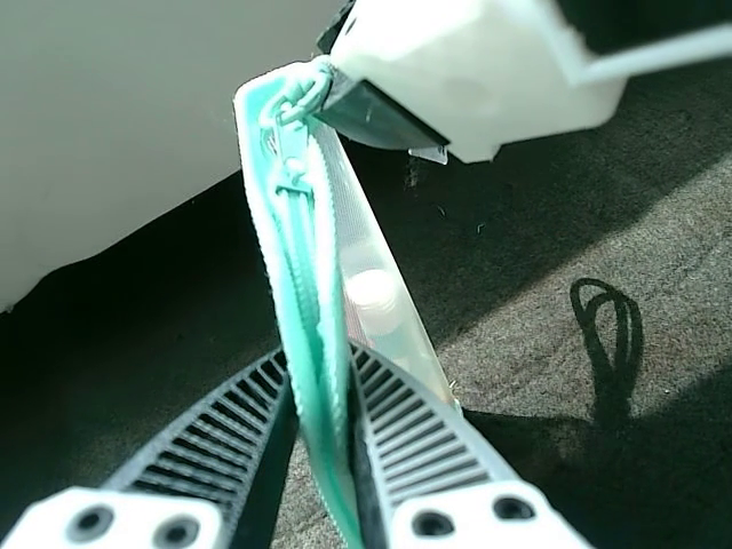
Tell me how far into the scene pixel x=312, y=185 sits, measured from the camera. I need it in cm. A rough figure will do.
13

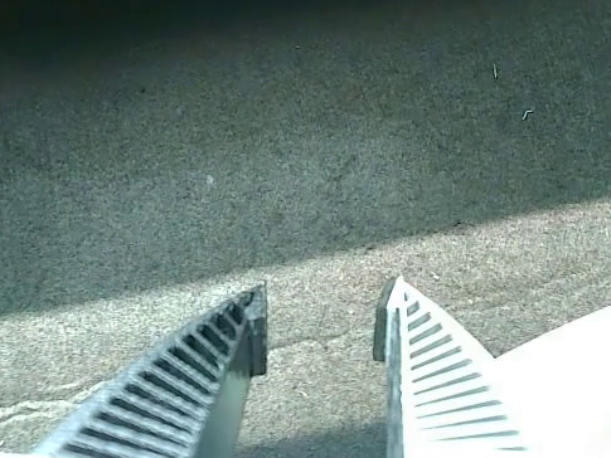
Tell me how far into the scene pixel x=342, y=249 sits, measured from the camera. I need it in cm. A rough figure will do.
33

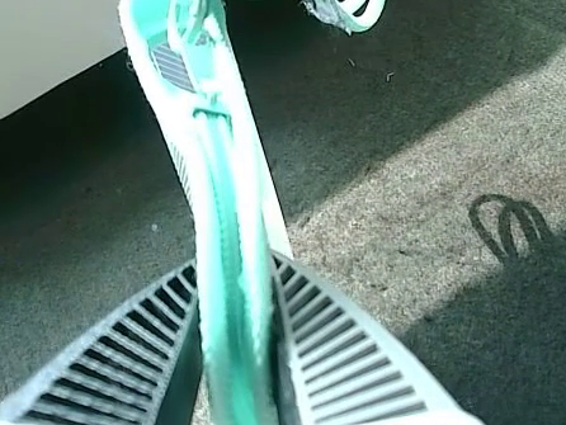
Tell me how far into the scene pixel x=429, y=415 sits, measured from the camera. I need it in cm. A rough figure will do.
8

